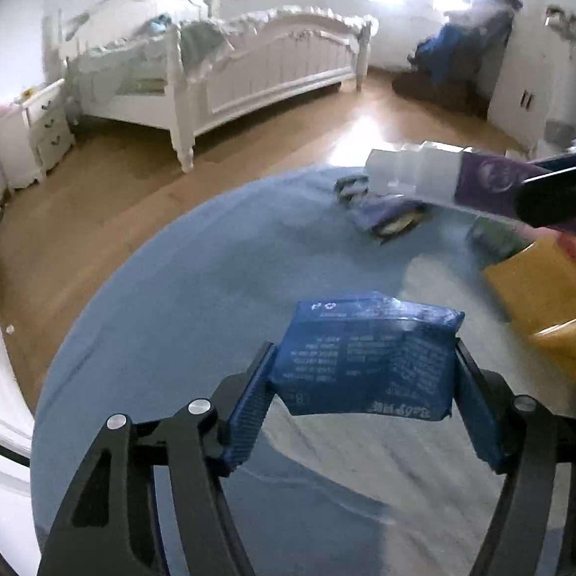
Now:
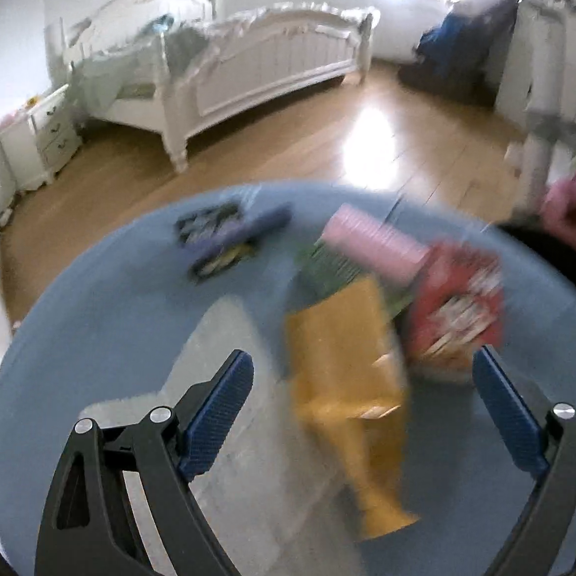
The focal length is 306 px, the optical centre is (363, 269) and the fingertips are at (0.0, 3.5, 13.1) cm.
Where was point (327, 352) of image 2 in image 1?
[537, 296]
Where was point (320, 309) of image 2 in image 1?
[513, 264]
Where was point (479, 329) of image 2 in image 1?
out of view
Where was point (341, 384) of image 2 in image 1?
[562, 316]
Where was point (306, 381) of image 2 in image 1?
[529, 318]
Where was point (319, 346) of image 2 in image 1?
[527, 292]
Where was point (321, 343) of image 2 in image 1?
[527, 289]
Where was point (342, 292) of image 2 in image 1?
[526, 251]
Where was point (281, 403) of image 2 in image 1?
[509, 339]
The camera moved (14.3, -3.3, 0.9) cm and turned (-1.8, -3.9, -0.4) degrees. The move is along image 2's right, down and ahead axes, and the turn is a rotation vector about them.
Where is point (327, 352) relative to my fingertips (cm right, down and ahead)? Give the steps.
Same point in image 1: (537, 296)
Lens distortion: too large to triangulate
Depth ≈ 15.7 cm
Right of the camera ≈ -1.9 cm
Down from the camera ≈ 4.4 cm
Offset = (right, down, depth) - fingertips = (-1.9, 4.4, 15.7) - (0.0, 3.5, 13.1) = (-1.9, 0.9, 2.6) cm
Would the fingertips close on that exact spot? no
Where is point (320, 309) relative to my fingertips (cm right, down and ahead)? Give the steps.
Same point in image 1: (513, 264)
Lens distortion: too large to triangulate
Depth ≈ 17.7 cm
Right of the camera = (x - centre x) · depth / focal length = (320 - 363) · 17.7 / 306 = -2.5 cm
Down from the camera = (y - centre y) · depth / focal length = (309 - 269) · 17.7 / 306 = 2.3 cm
Offset = (right, down, depth) - fingertips = (-2.5, 2.3, 17.7) - (0.0, 3.5, 13.1) = (-2.5, -1.2, 4.6) cm
Would the fingertips close on that exact spot? no
